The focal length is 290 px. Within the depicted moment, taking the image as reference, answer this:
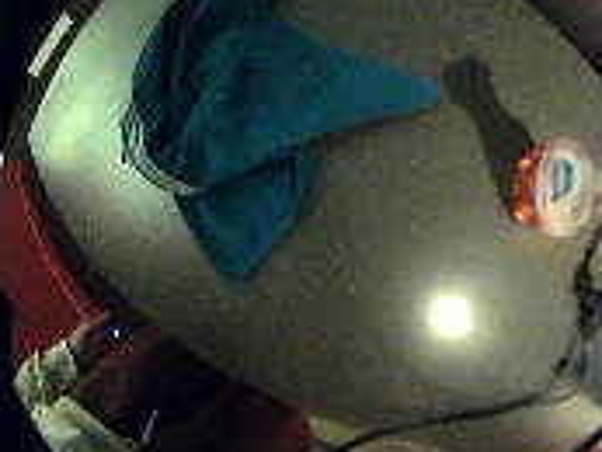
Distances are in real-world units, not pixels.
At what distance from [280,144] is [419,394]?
319mm

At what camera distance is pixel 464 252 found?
0.270m

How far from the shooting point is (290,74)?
28.5 cm

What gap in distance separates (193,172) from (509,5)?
0.460 metres

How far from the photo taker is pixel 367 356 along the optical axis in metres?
0.292

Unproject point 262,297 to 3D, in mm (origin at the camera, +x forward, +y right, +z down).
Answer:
(314, -45, 76)

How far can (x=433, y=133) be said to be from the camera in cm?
27.4

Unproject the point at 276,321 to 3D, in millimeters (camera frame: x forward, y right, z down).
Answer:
(311, -32, 103)

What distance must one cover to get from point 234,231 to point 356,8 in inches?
11.71

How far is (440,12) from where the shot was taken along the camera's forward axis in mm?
271

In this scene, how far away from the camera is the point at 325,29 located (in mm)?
297

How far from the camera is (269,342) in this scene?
12.30 inches

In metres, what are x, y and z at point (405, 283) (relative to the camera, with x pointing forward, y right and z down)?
(0.284, 0.108, 0.061)

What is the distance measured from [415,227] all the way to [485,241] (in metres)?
0.083

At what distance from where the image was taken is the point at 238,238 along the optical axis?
31.1cm

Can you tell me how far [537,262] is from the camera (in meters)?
0.252

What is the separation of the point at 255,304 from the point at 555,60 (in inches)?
19.65

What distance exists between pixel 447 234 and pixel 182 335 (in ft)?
1.120
